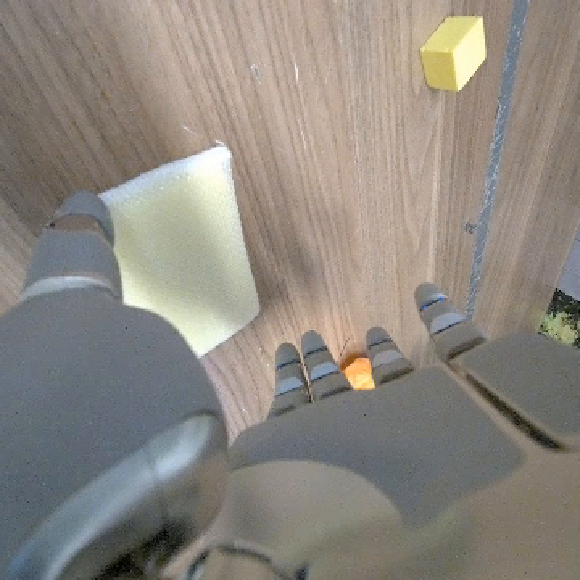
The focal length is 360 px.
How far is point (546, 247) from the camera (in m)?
0.511
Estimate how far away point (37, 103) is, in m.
0.137
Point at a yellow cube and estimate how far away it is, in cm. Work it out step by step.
Pixel: (453, 52)
Edge pixels: (421, 54), (485, 54)
Size in pixels = 485 − 421 = 64 px
True size ≈ 3.8 cm
Depth = focal length × true size ÷ size in pixels = 360 × 3.8 ÷ 64 = 21.4 cm
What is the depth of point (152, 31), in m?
0.146
